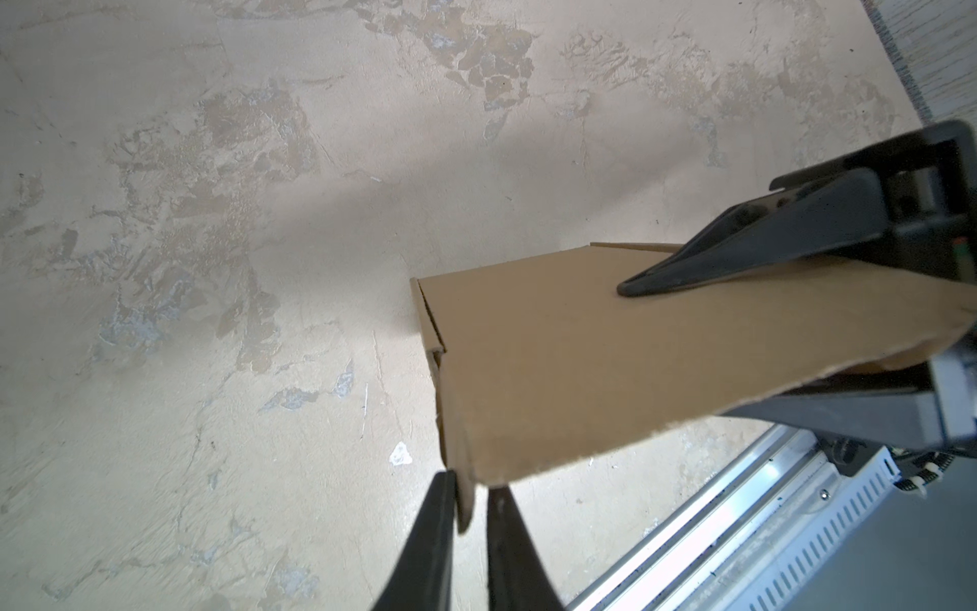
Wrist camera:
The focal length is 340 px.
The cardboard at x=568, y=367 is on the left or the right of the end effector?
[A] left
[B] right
B
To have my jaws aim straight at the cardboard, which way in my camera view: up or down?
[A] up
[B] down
A
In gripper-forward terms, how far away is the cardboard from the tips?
18 millimeters
